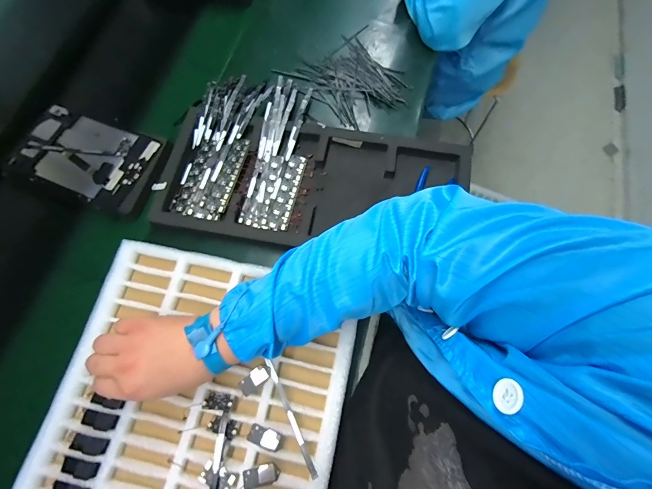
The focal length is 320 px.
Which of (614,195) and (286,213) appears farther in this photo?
(614,195)

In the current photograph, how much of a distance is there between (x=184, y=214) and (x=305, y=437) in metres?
0.361

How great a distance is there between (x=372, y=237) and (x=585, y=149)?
1528 millimetres

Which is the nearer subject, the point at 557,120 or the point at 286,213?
the point at 286,213

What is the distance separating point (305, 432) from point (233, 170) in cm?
39.1

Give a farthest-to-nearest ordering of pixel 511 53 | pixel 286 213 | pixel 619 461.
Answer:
1. pixel 511 53
2. pixel 286 213
3. pixel 619 461

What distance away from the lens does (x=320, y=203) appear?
1.729ft

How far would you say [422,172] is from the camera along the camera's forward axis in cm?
53.6

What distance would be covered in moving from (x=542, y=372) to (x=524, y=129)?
5.049 ft

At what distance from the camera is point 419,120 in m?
0.576

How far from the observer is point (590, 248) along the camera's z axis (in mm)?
207

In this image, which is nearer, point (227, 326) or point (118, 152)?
point (227, 326)

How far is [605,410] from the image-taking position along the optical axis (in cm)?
15.6

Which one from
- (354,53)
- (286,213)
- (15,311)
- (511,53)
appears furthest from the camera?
(15,311)

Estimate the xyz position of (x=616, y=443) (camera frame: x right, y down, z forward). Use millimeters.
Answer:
(132, 90, 146)

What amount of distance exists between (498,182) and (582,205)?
351 mm

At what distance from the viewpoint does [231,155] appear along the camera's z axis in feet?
1.753

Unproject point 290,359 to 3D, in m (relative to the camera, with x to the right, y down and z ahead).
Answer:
(-0.044, 0.145, 0.407)

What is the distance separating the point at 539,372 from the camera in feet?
0.640

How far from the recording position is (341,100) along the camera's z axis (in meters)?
0.604

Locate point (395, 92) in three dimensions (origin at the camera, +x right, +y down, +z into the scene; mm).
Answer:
(131, -284, 604)

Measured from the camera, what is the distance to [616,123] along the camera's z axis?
1.434 m

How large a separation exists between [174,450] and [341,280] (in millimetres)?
291
